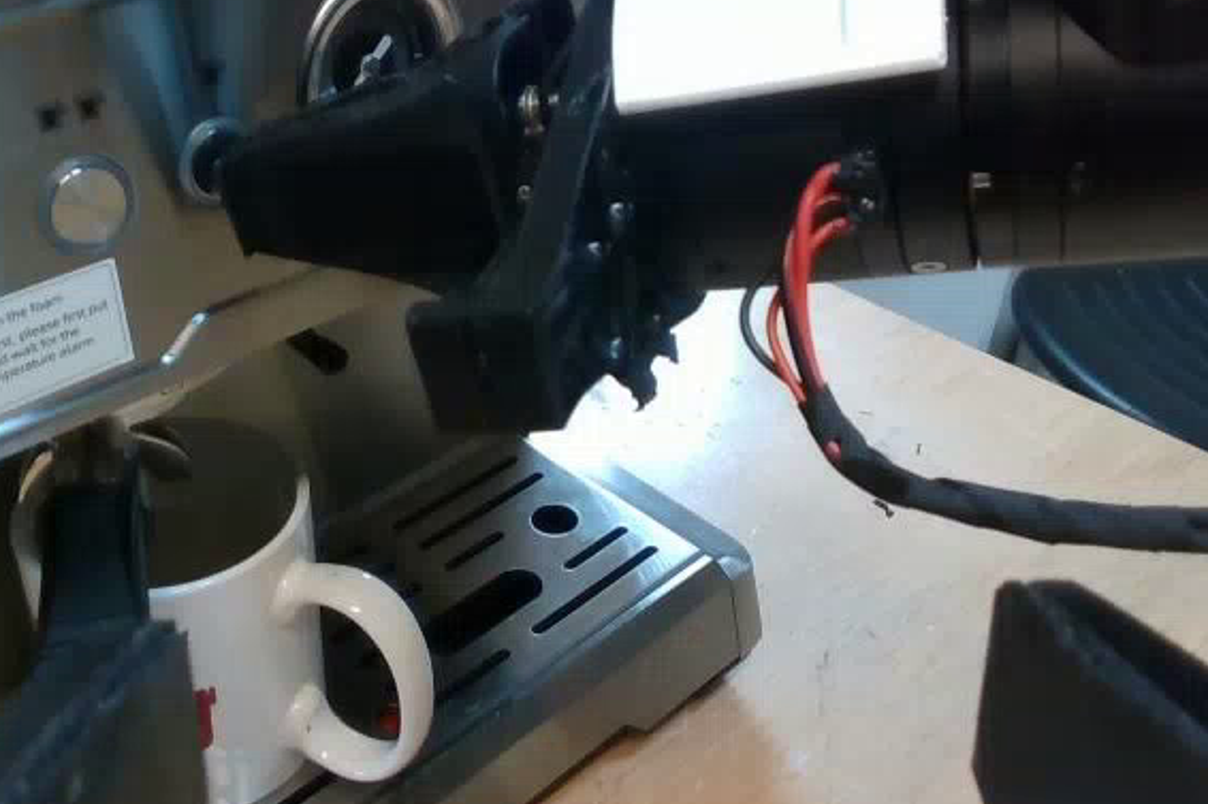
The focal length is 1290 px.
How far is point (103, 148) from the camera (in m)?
0.24
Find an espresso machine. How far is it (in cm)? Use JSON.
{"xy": [71, 28], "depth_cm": 23.1}
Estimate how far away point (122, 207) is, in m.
0.25
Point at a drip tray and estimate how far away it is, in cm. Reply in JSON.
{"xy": [579, 604], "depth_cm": 47.0}
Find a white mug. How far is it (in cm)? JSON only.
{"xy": [237, 576], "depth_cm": 34.3}
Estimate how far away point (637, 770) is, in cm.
48.1
